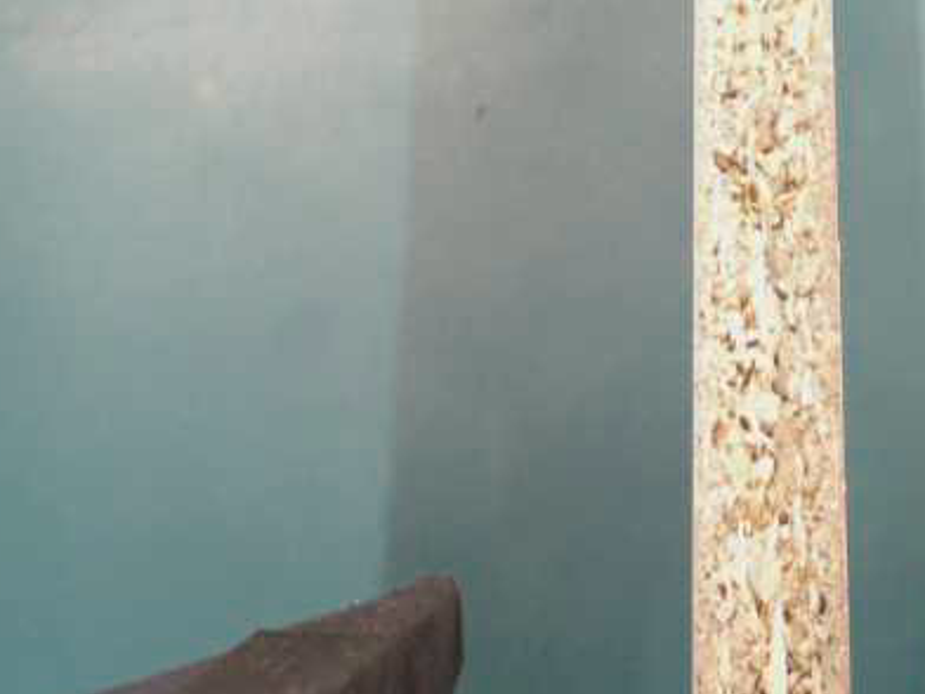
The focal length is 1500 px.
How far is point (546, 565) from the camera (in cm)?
19.6
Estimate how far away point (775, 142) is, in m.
0.16
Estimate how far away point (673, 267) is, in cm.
20.8
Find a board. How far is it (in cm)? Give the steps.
Location: (770, 352)
Endpoints: (692, 526), (845, 526)
Apparent size = 845 - 692 = 153 px
Actual size ≈ 1.5 cm
Distance = focal length · actual size / apparent size = 1500 · 1.5 / 153 = 14.7 cm
